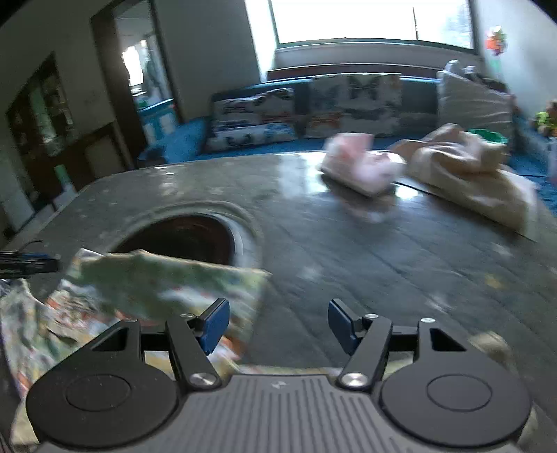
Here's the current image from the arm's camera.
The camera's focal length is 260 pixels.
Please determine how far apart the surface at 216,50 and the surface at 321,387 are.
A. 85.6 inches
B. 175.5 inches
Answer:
A.
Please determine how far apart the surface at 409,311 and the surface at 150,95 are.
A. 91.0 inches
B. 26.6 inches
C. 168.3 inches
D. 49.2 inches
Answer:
C.
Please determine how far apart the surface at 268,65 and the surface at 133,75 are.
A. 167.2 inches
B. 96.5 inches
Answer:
B.
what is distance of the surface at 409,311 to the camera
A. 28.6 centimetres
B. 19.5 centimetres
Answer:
B.
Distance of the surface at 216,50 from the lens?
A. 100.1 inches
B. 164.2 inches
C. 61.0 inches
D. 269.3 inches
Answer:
C.
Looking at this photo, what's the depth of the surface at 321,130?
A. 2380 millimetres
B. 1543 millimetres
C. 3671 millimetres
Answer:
B.
